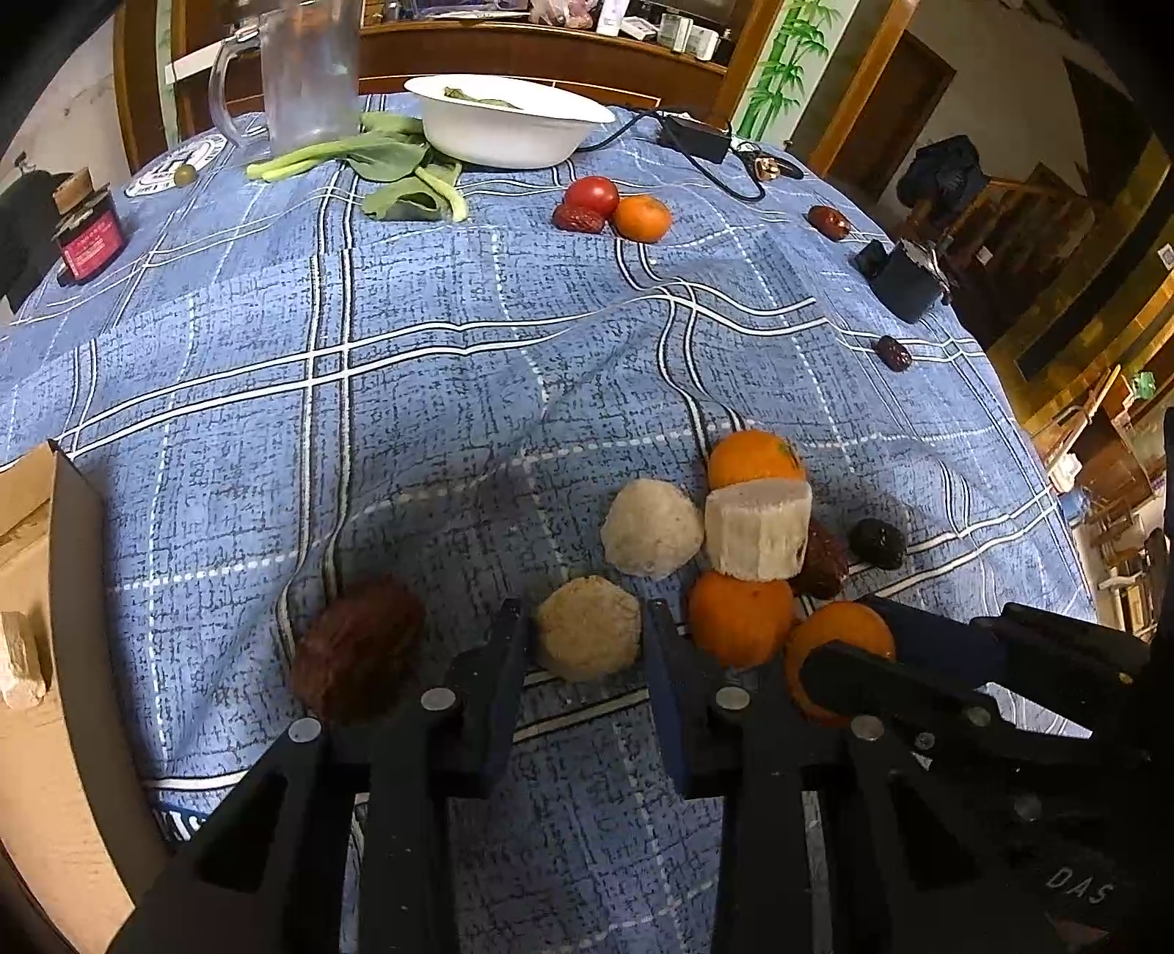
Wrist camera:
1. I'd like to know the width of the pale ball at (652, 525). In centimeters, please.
3.0 cm
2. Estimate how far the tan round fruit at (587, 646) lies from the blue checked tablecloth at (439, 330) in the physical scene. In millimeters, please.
134 mm
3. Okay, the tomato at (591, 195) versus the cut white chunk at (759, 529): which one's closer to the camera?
The cut white chunk
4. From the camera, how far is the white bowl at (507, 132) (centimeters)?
20.9 cm
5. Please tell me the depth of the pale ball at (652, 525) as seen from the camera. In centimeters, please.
12.8 cm
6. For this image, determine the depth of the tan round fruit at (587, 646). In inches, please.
4.3 in
